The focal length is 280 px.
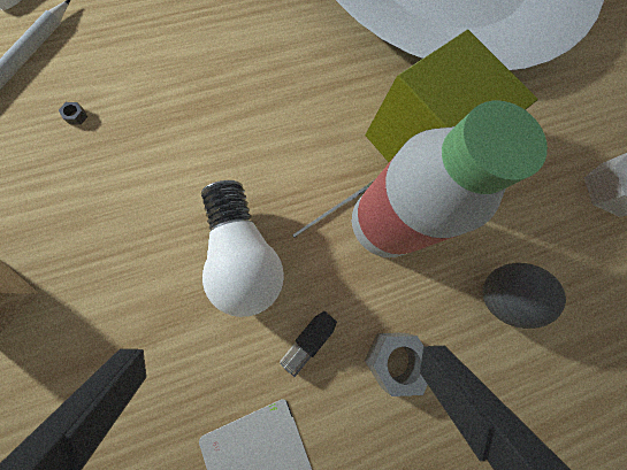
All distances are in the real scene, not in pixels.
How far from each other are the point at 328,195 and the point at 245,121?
0.270 feet

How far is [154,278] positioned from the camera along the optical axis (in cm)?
17.1

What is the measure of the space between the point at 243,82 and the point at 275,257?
0.14m

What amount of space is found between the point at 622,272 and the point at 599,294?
27mm

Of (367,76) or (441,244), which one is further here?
(367,76)

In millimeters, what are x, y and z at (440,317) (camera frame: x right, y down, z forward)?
(83, 55, 190)

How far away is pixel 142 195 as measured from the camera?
0.594 ft

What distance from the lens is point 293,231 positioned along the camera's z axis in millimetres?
190

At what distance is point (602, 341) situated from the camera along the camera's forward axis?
7.97 inches

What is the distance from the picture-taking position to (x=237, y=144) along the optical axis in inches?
7.83

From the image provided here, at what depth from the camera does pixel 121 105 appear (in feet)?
0.64

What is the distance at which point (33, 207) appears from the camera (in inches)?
6.68

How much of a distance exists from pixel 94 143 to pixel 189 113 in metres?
0.07

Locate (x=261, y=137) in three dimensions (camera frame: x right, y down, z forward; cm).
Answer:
(-3.9, -7.1, 20.3)

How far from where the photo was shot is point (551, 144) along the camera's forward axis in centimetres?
23.6
